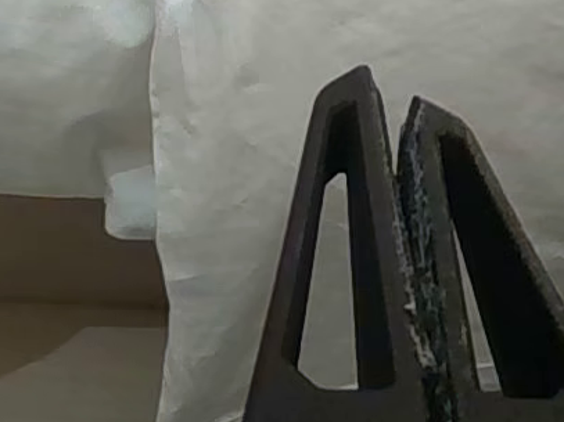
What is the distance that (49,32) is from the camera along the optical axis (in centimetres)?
47.6

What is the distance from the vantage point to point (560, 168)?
17.45 inches

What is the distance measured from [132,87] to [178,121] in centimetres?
8.3

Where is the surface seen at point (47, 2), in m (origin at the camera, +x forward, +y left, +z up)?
(0.469, 0.121, 0.109)

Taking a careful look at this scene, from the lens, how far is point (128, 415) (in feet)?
2.687

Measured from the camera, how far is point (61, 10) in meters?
0.471

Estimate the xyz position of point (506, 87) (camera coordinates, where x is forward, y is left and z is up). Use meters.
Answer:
(0.413, -0.106, 0.058)

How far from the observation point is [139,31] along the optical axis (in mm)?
476

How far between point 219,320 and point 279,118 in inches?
4.97

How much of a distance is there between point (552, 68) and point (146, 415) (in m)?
0.538

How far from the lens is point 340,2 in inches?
15.53

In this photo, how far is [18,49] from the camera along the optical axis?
480mm

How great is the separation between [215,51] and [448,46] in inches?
4.16

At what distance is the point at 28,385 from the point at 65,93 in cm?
42.8

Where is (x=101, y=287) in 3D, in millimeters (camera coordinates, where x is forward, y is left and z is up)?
(873, 169, -72)

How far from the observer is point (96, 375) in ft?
2.774

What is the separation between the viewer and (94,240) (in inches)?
32.36
